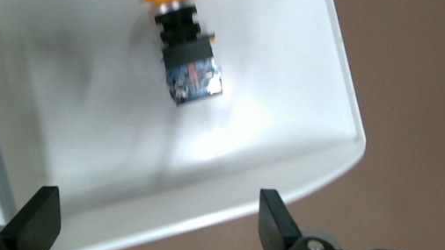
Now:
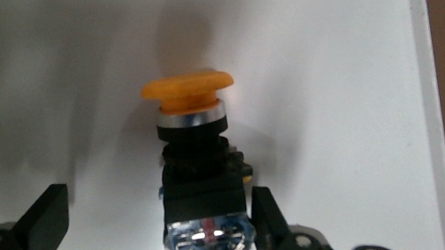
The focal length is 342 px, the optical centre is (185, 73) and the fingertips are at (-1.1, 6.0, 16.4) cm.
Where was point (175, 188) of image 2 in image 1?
[169, 50]
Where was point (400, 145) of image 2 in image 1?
[313, 26]
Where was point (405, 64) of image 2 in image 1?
out of view
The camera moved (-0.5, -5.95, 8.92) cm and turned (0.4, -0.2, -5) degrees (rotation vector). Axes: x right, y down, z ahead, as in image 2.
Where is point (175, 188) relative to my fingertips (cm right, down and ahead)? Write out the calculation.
In image 1: (169, 50)
Lens distortion: small
Without the rotation = (169, 50) rotated by (-0.4, 0.2, 5) degrees = (172, 51)
Parallax in y = 51 - 188 = -137 px
Pixels from centre = 51 - 73 = -22 px
Depth = (focal length * move down - pixels from centre * move ahead) / parallax = (342 * (-5.95) - (-22) * 8.92) / (-137) = (-2034.9 - (-196.24)) / (-137) = -1838.66 / (-137) = 13.4 cm
Right of the camera = (x - centre x) * depth / focal length = (175 - 185) * 13.4 / 342 = -0.4 cm
Down from the camera = (y - centre y) * depth / focal length = (188 - 73) * 13.4 / 342 = 4.5 cm
From the fingertips = (right, down, depth) - fingertips = (-0.4, 4.5, 13.4) - (-1.1, 6.0, 16.4) = (0.7, -1.5, -3.0) cm
If I closed now, would that point be between the fingertips? maybe
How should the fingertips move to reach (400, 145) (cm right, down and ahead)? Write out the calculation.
In image 1: (313, 26)
Lens distortion: small
Without the rotation = (313, 26) rotated by (-0.4, 0.2, 5) degrees = (318, 40)
Parallax in y = 40 - 145 = -105 px
Pixels from centre = 40 - 73 = -33 px
Depth = (focal length * move down - pixels from centre * move ahead) / parallax = (342 * (-5.95) - (-33) * 8.92) / (-105) = (-2034.9 - (-294.36)) / (-105) = -1740.54 / (-105) = 16.6 cm
Right of the camera ≈ 10.6 cm
Down from the camera ≈ 3.5 cm
From the fingertips = (right, down, depth) - fingertips = (10.6, 3.5, 16.6) - (-1.1, 6.0, 16.4) = (11.7, -2.5, 0.2) cm
If I closed now, would that point be between the fingertips? no
